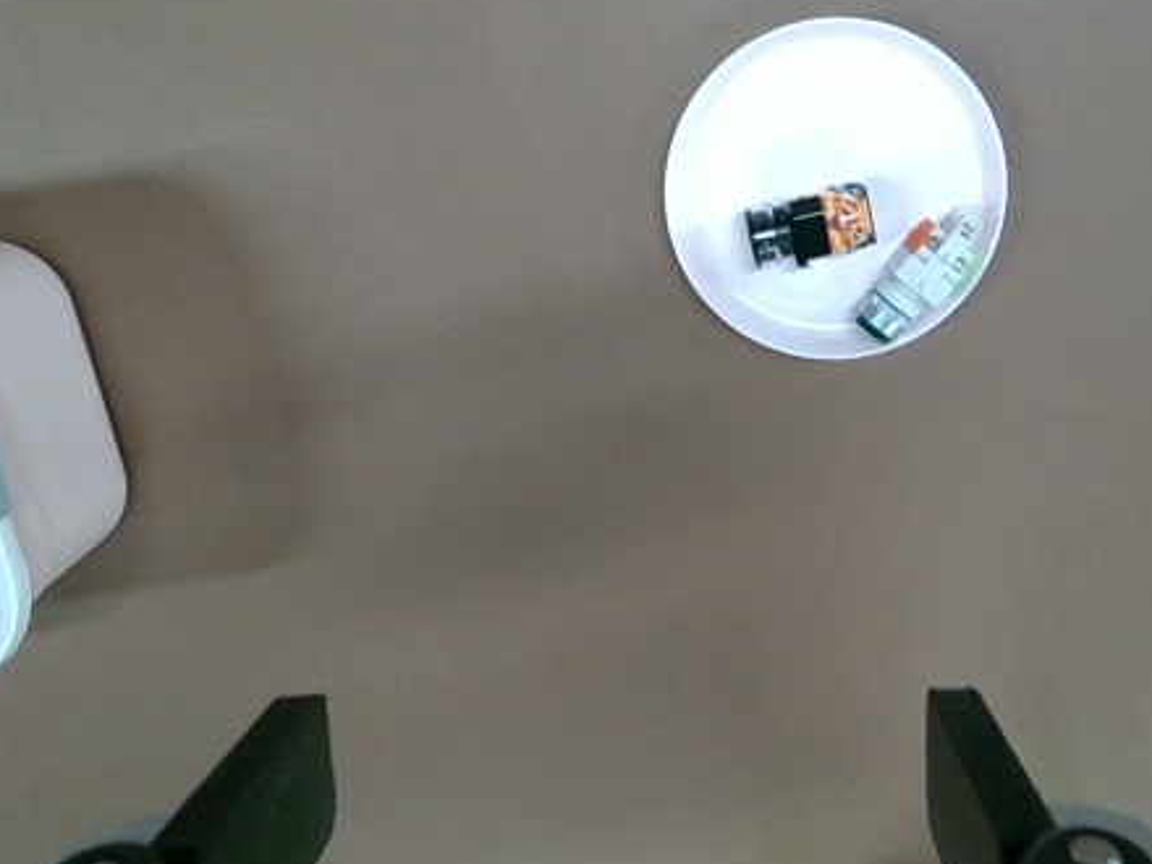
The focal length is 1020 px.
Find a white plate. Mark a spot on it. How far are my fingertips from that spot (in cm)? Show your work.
Where the fingertips would meet: pixel (628, 710), depth: about 16.4 cm
White plate: pixel (820, 103), depth: about 55.4 cm
Forward = object depth - fingertip depth = 55.4 - 16.4 = 39.0 cm
Right of the fingertips: about 8.0 cm
Down from the fingertips: about -19.0 cm
Total distance = sqrt(forward^2 + right^2 + down^2) = sqrt(39.0^2 + 8.0^2 + (-19.0)^2) = 44.1 cm
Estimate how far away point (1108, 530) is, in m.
0.607
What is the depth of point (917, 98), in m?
0.550
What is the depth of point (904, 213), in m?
0.566
